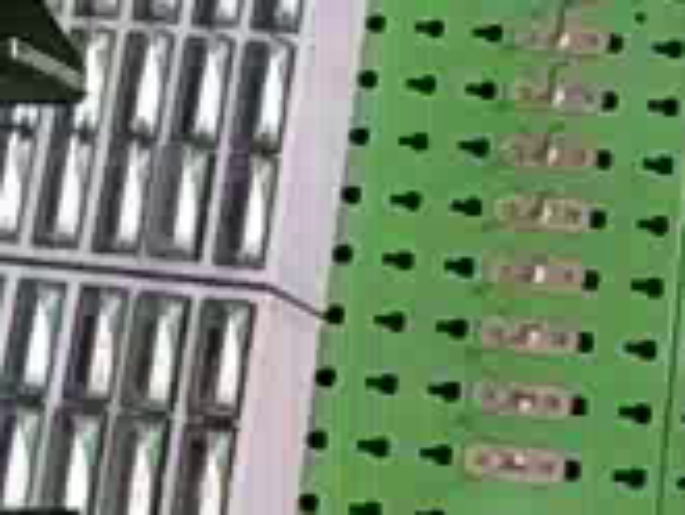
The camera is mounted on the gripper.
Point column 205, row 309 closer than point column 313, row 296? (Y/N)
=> Y.
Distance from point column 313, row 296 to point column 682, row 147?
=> 31.8 centimetres.
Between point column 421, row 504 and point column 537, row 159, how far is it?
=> 29.0 centimetres.
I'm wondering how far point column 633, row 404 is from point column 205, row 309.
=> 33.0 centimetres.
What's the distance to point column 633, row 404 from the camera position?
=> 66.6 centimetres.
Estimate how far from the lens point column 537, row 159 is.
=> 72.0 centimetres.
